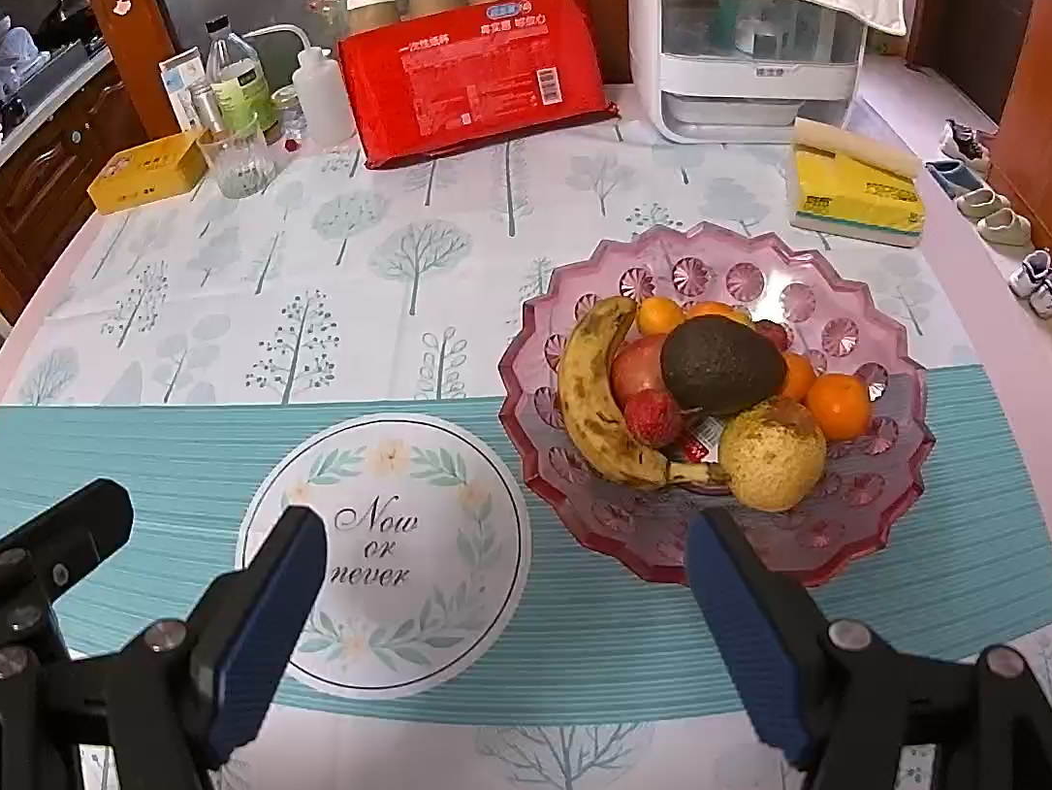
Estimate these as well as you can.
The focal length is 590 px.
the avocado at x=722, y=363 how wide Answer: 5.6 centimeters
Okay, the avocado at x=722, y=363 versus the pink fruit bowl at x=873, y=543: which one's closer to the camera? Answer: the pink fruit bowl
